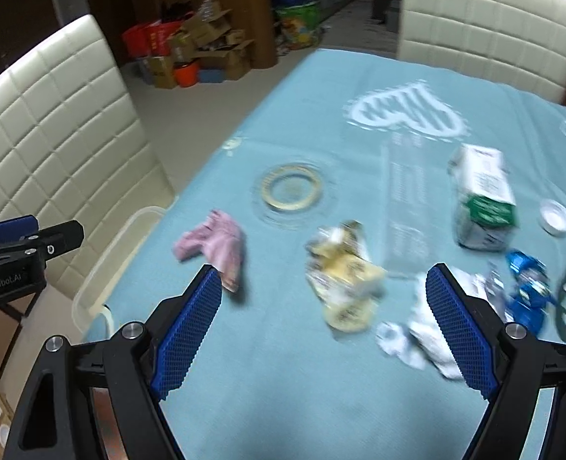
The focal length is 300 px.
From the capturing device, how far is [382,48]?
2129 mm

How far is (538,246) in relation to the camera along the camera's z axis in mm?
215

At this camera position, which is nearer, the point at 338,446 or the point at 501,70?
the point at 338,446

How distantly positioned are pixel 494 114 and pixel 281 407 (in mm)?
445

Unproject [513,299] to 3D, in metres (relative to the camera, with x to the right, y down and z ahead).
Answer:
(0.167, 0.058, 0.173)

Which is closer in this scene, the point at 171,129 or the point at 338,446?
the point at 338,446

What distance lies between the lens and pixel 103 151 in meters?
0.515

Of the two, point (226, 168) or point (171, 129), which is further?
point (171, 129)

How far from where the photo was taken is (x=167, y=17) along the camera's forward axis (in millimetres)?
1756

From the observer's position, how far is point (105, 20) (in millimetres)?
2274

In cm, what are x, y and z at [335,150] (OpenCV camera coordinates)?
(5.8, -8.9, 32.6)

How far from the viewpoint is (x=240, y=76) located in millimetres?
2038

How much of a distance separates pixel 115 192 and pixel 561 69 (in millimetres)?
970

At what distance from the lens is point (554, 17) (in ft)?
0.931

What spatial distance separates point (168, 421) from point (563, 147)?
554 mm

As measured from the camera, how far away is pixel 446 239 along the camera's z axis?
9.52 inches

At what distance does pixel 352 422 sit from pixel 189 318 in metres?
0.153
